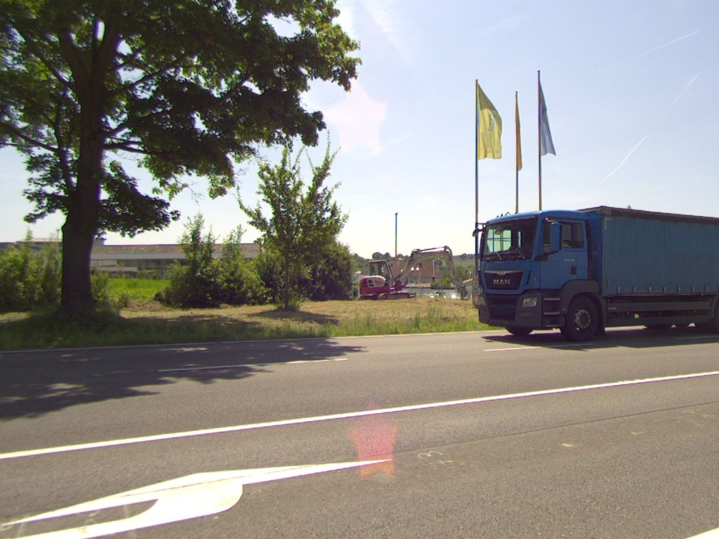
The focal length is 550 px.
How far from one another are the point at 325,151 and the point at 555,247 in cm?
1081

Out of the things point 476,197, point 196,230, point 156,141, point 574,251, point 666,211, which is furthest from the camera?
point 196,230

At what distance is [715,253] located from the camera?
1490 centimetres

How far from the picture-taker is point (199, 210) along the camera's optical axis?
1192 inches

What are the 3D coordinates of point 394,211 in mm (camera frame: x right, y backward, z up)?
(2685, -42071, 4278)

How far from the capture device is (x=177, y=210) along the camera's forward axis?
16.3 meters

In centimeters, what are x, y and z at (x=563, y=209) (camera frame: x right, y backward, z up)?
(483, -1276, 136)

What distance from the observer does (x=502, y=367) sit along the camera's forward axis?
822 cm

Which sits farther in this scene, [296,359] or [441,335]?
[441,335]

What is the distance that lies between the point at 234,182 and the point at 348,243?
19.6 metres

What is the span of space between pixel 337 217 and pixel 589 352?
38.5ft

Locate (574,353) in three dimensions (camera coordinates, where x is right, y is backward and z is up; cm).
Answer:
(385, -971, -145)

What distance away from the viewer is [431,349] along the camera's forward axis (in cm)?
1023

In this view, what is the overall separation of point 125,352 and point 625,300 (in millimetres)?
11328

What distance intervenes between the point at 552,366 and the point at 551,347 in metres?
2.74

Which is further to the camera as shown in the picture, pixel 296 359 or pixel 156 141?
pixel 156 141

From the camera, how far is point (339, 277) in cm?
3762

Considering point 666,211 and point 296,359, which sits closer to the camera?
point 296,359

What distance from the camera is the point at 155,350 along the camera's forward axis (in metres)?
10.4

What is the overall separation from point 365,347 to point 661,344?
19.8ft

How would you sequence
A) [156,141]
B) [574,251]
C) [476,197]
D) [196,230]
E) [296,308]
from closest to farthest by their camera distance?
[574,251]
[156,141]
[296,308]
[476,197]
[196,230]

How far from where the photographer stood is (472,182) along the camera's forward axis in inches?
1118

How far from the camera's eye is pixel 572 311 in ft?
41.5
